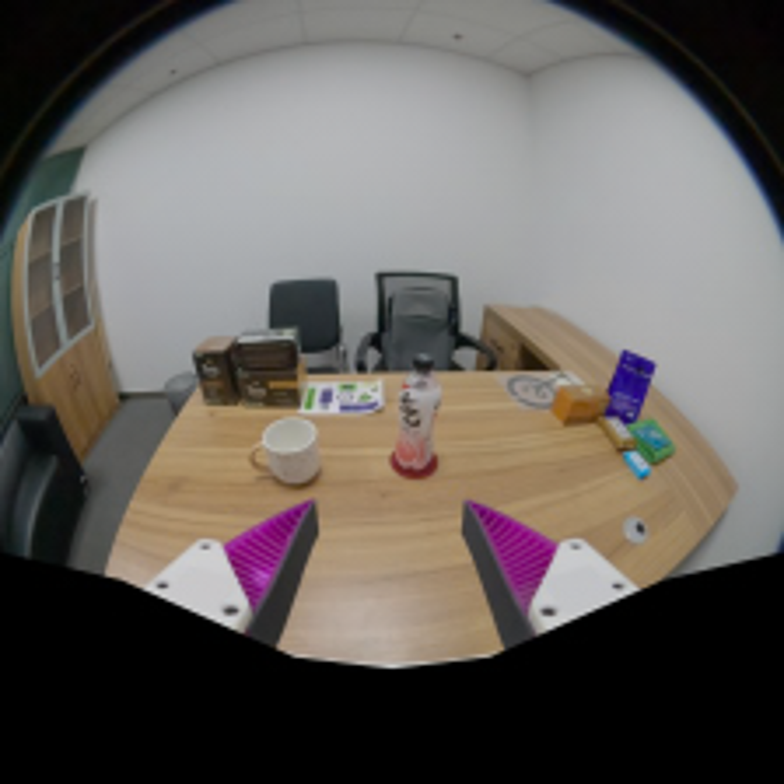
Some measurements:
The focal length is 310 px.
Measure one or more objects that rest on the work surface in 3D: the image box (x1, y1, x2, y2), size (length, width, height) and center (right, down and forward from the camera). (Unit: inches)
- white mug: [248, 416, 318, 486]; [4.9, 3.7, 3.6]; [-7.1, 4.4, 19.3] in

